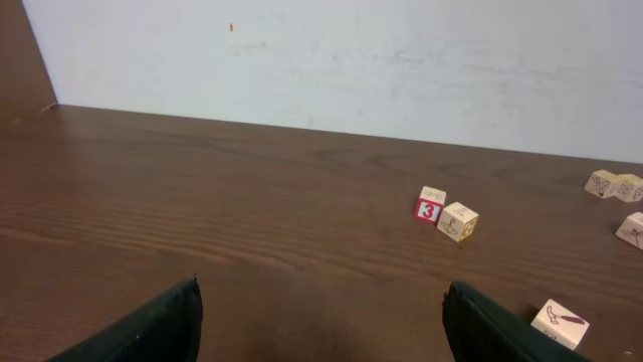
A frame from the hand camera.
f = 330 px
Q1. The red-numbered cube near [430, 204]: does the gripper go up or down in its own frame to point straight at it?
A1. Down.

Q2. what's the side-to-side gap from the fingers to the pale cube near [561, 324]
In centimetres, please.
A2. Right 18.7 cm.

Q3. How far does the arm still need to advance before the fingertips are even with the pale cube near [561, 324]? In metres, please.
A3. About 0.108 m.

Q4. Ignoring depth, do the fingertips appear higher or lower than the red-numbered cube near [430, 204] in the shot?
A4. Lower.

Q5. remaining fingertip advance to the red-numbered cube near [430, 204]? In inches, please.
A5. About 10.5 in.

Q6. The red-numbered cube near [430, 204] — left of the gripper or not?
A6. No.

